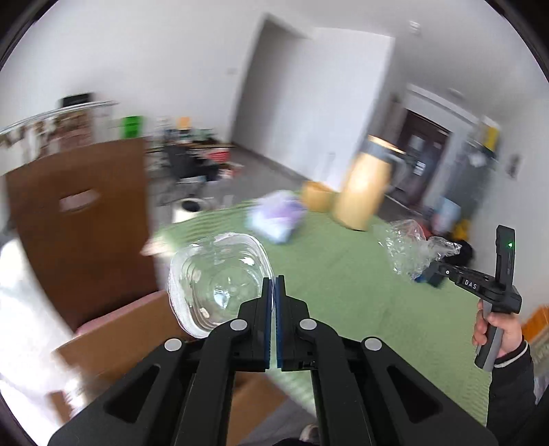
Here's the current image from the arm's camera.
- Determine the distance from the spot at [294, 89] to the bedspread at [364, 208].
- I don't see the bedspread anywhere in the frame.
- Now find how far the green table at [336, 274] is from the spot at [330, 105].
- 311 centimetres
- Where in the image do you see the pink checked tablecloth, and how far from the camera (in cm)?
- This image doesn't seem to have a pink checked tablecloth in it.
